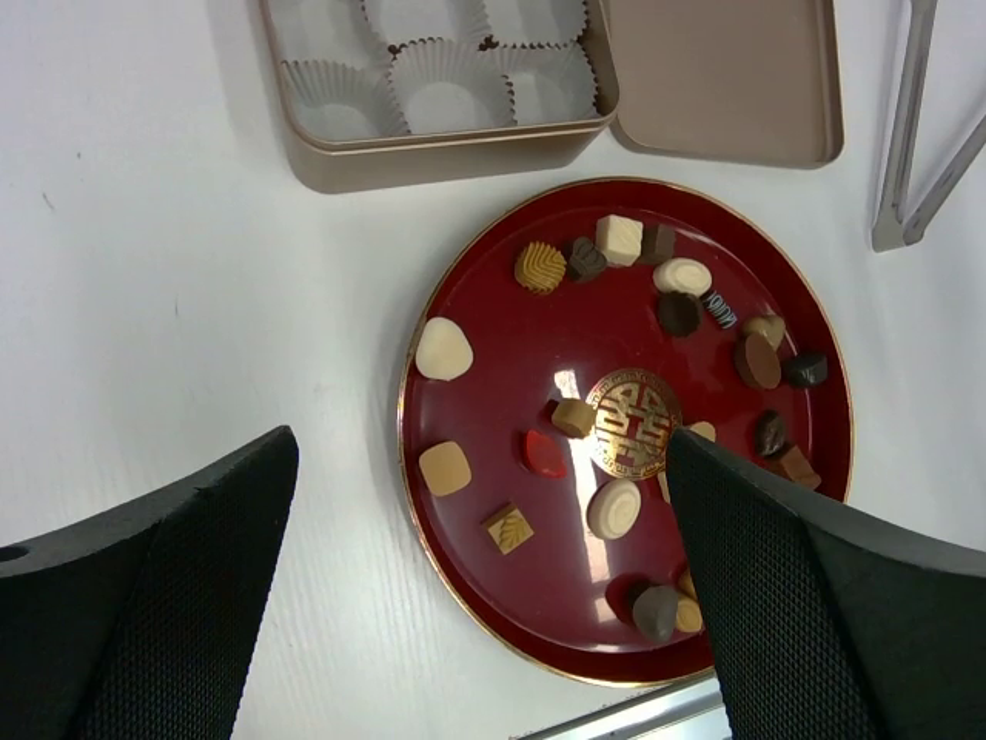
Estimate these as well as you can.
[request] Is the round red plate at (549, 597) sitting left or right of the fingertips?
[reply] right
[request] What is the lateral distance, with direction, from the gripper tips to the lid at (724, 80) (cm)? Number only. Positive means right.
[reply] 17.0
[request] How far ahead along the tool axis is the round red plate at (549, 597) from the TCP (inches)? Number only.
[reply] 1.7
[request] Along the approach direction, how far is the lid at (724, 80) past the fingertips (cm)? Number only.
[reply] 34.8
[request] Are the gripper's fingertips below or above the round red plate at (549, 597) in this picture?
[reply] above
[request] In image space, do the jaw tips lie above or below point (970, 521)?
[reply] above
